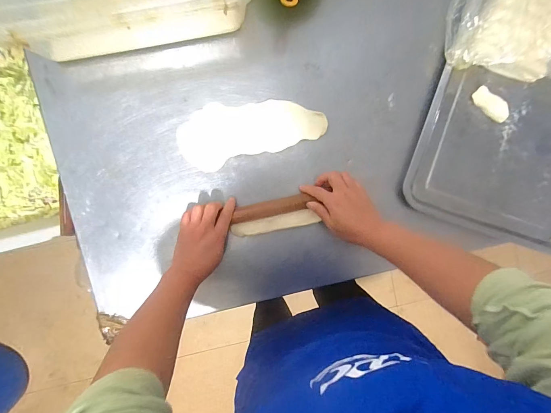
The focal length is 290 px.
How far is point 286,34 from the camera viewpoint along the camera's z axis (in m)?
0.507

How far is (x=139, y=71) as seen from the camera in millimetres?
492

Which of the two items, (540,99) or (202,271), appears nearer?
(202,271)

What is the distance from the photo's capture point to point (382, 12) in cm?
50.1

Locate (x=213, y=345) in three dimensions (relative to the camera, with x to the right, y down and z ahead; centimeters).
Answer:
(-26.9, 60.6, 127.9)

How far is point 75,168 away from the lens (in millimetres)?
492

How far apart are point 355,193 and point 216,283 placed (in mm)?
291

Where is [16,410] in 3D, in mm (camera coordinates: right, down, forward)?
(-1065, 840, 1207)

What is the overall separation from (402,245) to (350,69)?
312mm

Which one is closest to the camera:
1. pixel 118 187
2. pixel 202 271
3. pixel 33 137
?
pixel 202 271

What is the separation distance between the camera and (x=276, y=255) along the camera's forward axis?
53.8cm

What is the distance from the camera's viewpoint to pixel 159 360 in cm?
34.8

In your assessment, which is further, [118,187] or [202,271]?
[118,187]

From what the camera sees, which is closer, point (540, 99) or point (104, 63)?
point (104, 63)

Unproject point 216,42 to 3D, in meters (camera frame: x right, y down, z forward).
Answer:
(-0.100, -0.278, 0.500)

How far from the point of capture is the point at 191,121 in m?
0.506

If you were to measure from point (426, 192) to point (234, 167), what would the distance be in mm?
349

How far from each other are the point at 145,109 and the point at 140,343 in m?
0.366

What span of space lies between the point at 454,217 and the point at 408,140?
0.536 feet

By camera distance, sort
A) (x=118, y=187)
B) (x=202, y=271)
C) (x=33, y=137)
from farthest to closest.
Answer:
(x=33, y=137)
(x=118, y=187)
(x=202, y=271)

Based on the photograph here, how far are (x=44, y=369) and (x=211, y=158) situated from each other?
141.6 centimetres

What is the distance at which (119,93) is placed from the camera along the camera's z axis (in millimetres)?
493

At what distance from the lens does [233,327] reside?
4.317 ft
